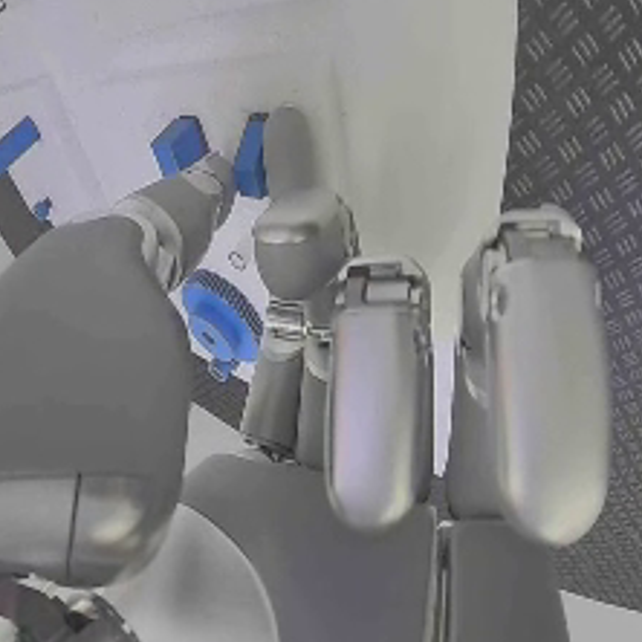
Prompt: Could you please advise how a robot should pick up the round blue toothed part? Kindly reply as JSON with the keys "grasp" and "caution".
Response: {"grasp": "Pinch it gently on opposite sides of its rim", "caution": "Avoid squeezing hard enough to damage the teeth"}

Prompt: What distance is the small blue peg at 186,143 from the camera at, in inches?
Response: 5.1

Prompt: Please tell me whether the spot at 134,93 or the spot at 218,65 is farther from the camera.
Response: spot at 134,93

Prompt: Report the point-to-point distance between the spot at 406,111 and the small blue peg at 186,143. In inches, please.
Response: 3.1

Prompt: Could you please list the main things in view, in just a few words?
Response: Grey robotic hand, blue parts, white surface, textured dark floor

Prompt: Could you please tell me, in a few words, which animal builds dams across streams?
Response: The beaver

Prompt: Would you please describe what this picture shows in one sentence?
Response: A grey robotic hand reaches over a pale surface with several blue parts on it, with a dark patterned floor off to the right.

